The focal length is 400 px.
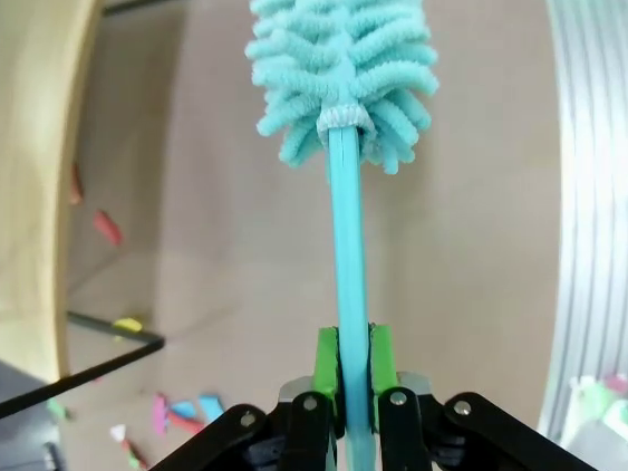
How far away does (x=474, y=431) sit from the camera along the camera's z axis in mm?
86

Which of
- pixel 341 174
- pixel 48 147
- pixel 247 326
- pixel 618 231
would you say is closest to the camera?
pixel 341 174

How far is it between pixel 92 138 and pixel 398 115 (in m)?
0.437

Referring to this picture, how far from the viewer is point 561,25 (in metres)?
0.443

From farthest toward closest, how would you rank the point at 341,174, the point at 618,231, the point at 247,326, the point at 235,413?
the point at 618,231, the point at 247,326, the point at 341,174, the point at 235,413

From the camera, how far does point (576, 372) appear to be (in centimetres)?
44.5

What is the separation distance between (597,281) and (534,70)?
0.297 meters

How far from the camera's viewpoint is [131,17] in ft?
1.391

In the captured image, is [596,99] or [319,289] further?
[596,99]

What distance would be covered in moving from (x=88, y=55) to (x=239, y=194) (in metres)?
0.195

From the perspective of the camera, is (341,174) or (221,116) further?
(221,116)

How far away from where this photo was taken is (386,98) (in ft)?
0.426

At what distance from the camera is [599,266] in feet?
1.446

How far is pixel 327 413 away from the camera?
10.0cm

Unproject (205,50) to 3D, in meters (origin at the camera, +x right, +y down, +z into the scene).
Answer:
(-0.119, -0.200, 0.400)

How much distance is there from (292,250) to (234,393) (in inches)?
6.41

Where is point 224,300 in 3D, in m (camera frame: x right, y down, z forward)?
(-0.089, 0.065, 0.396)

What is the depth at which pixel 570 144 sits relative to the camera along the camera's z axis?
1.475 feet

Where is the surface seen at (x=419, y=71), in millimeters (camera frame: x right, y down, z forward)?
(33, -51, 117)

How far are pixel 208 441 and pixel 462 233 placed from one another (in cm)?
30.6

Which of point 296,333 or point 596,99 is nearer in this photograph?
point 296,333

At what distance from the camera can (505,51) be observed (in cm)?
33.3

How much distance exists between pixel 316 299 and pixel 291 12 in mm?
289
